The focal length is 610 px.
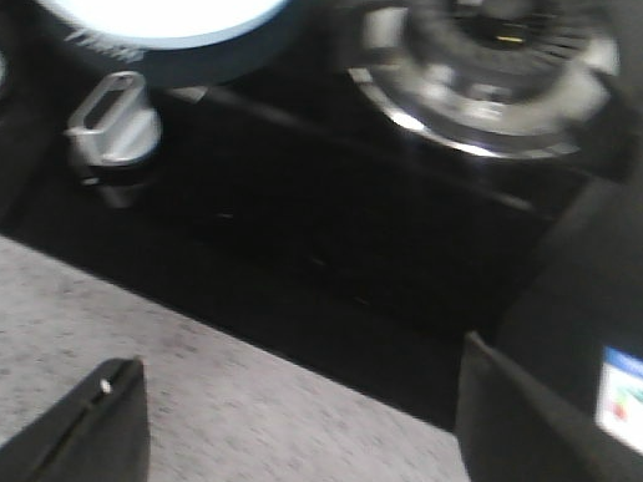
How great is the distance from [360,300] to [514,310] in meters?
0.08

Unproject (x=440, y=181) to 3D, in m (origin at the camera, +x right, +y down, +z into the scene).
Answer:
(0.066, -0.033, 0.343)

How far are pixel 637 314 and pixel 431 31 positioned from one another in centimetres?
18.5

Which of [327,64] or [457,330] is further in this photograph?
[327,64]

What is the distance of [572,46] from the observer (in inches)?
14.02

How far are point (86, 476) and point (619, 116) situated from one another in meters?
0.37

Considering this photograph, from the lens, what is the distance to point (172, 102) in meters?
0.35

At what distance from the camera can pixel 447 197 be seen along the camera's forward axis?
0.34 metres

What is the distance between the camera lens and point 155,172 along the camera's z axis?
326 millimetres

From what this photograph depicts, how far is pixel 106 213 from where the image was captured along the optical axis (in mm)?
313

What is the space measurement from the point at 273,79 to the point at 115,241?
0.443 ft

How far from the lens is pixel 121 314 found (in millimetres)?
296

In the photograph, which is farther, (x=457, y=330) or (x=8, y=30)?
(x=8, y=30)

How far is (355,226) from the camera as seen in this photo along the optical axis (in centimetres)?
32.5

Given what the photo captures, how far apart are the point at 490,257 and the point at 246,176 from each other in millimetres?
136

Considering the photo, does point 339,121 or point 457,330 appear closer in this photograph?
point 457,330

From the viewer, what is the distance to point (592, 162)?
359 millimetres

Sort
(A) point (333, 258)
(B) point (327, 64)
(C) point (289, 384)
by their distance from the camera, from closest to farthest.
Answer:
1. (C) point (289, 384)
2. (A) point (333, 258)
3. (B) point (327, 64)

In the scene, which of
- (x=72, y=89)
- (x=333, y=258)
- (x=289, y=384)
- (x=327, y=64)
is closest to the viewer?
(x=289, y=384)

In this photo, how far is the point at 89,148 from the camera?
11.77 inches

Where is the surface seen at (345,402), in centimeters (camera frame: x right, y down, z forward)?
(1.1, 7.6, 29.0)

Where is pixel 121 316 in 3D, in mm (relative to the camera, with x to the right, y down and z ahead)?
(-97, 37, 295)

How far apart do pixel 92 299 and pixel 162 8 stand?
191mm
